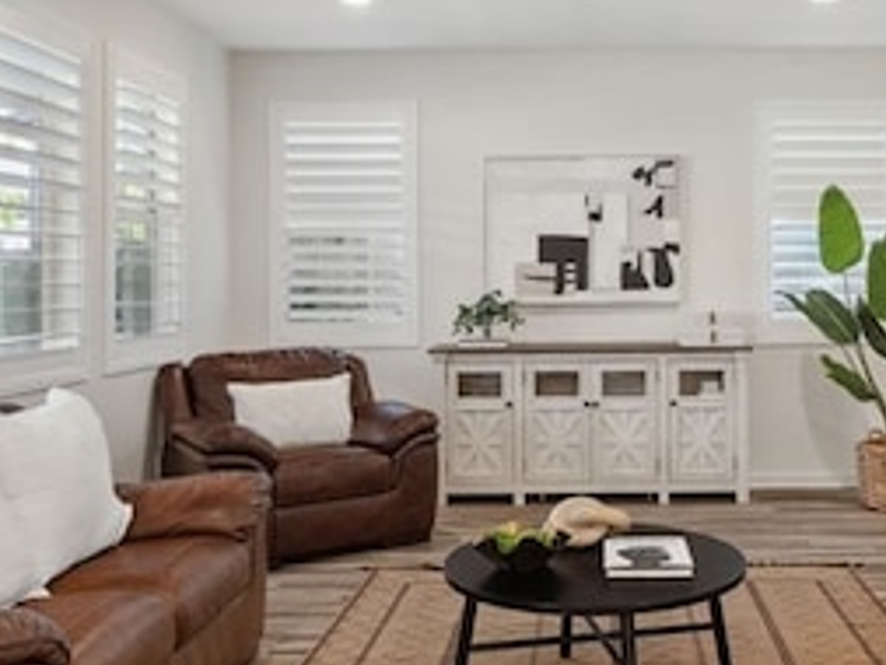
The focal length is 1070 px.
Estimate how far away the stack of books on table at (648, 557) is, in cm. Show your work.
Endpoints: (602, 556), (693, 556)
Actual size ≈ 27.2 cm
Apparent size = 693 - 602 = 91 px
Depth = focal length · actual size / apparent size = 1070 · 27.2 / 91 = 319.8 cm
